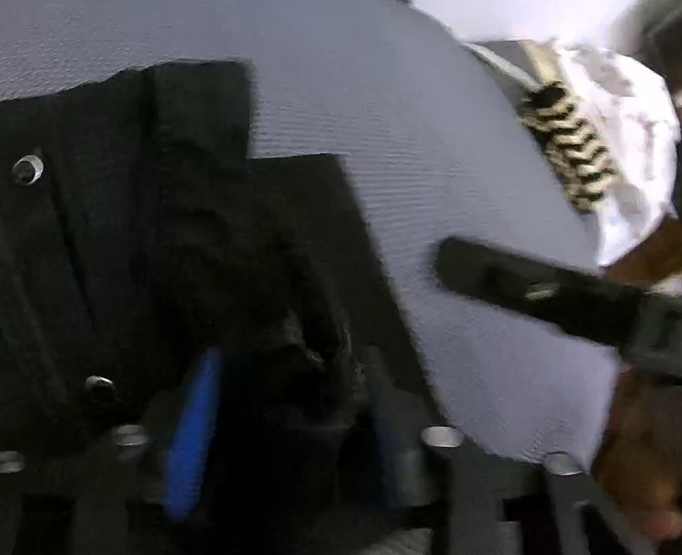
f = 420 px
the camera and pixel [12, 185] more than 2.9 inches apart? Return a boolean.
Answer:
true
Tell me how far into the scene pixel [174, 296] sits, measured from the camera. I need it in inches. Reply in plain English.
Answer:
The depth of pixel [174, 296] is 5.2 inches.
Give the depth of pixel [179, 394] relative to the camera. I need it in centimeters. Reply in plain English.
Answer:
The z-distance from the camera to pixel [179, 394] is 9.1 centimeters.
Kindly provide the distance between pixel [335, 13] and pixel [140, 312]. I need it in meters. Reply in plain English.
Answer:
In the real scene, pixel [335, 13] and pixel [140, 312] are separated by 0.406 meters, point to point.
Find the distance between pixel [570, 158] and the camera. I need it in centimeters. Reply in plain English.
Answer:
From the lens, pixel [570, 158] is about 73.9 centimeters away.
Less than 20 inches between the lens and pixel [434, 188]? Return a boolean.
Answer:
true
